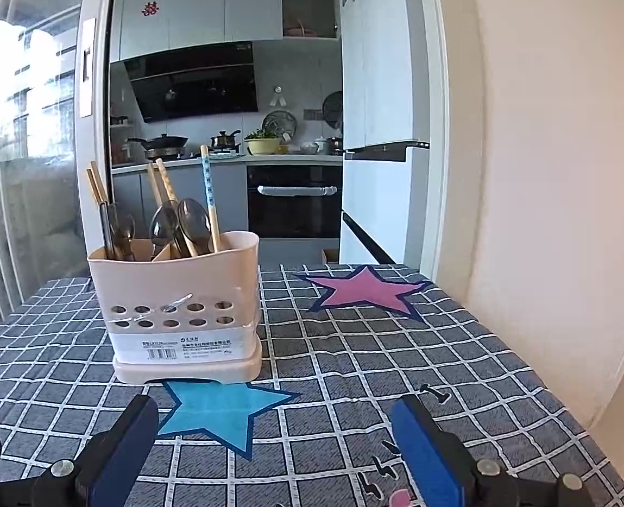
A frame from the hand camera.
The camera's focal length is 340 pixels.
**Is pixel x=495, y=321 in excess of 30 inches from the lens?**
No.

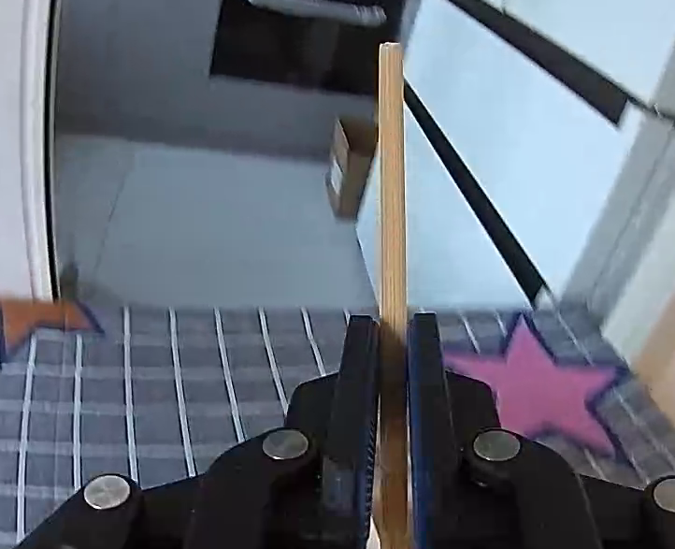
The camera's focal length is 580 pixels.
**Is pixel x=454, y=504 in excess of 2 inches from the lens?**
Yes.

